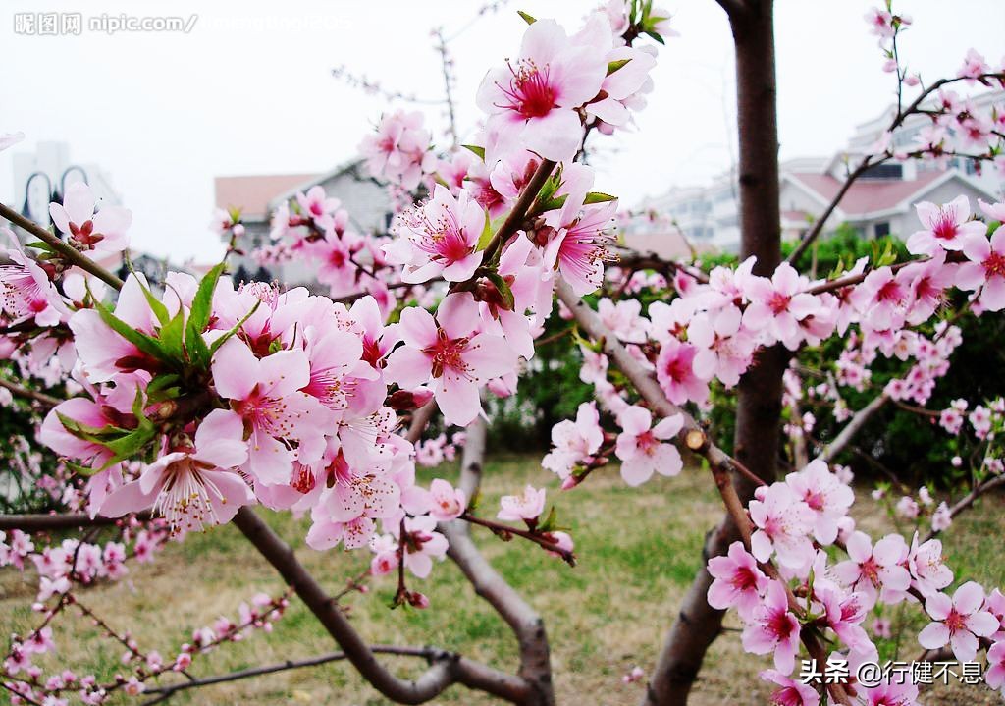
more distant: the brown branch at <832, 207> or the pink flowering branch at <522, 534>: the brown branch
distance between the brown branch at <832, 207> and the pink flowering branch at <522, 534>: 16in
